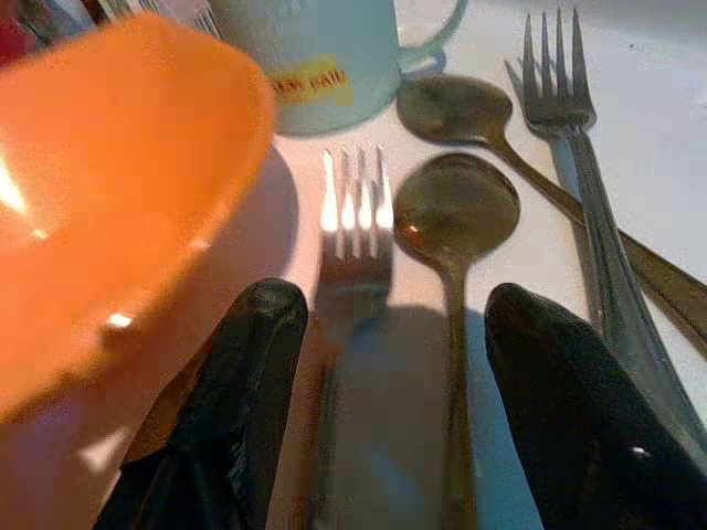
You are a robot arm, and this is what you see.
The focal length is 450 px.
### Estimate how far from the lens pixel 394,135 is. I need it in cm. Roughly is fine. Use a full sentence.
Judging by eye, pixel 394,135 is 19 cm from the camera.

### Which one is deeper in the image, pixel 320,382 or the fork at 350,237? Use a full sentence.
Comparing how far the fork at 350,237 and pixel 320,382 are from the camera, the farther is the fork at 350,237.

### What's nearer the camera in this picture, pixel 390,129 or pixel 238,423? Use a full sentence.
Of pixel 390,129 and pixel 238,423, the camera is closer to pixel 238,423.

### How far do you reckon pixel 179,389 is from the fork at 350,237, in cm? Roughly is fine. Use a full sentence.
Going straight from pixel 179,389 to the fork at 350,237 covers 9 cm.

